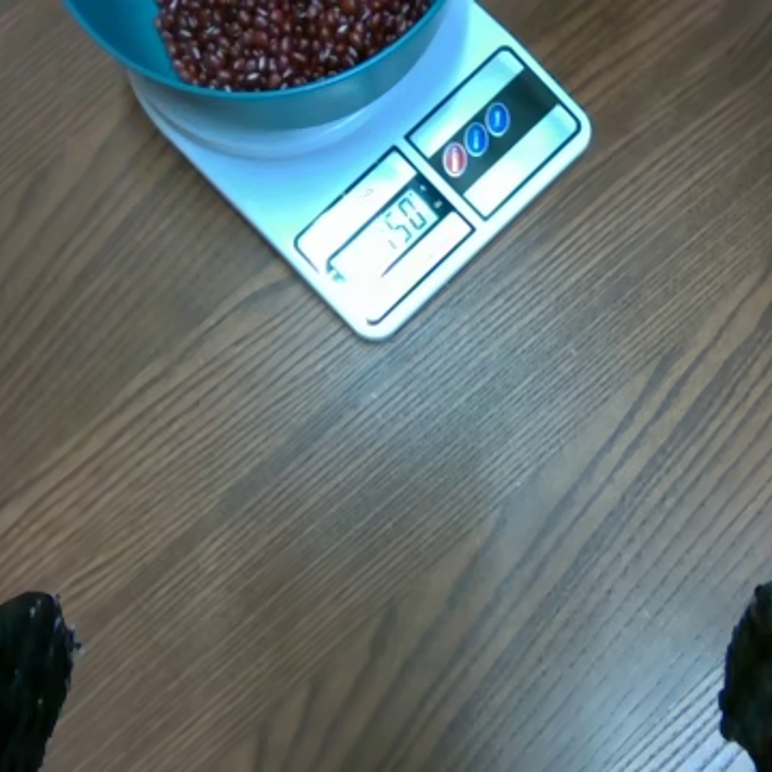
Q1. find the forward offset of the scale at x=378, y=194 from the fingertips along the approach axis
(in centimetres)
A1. 26 centimetres

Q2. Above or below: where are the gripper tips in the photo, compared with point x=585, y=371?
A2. below

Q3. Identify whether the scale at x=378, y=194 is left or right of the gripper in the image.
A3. left

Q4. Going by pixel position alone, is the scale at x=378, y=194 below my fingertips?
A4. no

